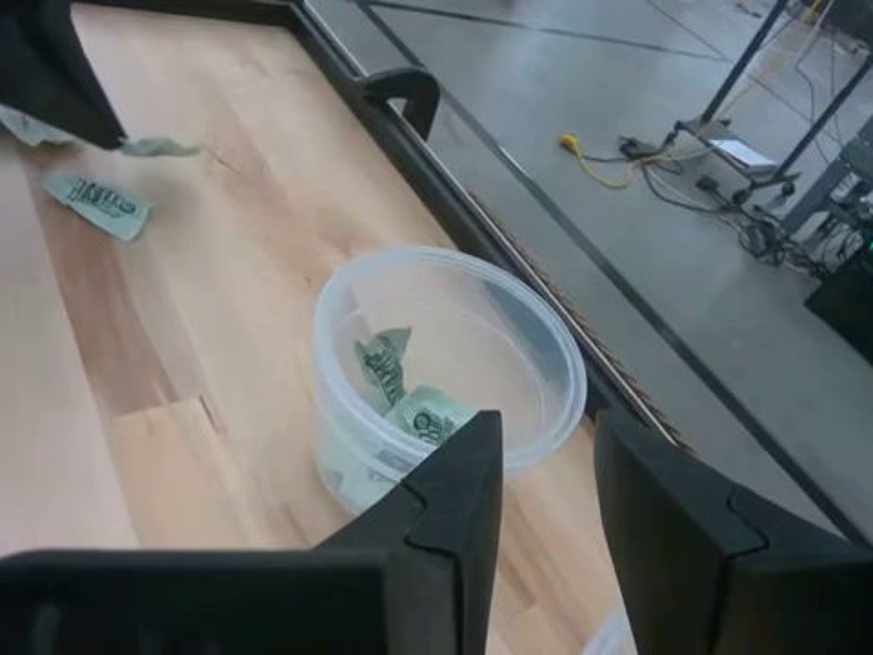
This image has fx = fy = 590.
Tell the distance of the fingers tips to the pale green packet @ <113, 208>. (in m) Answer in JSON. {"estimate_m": 0.304}
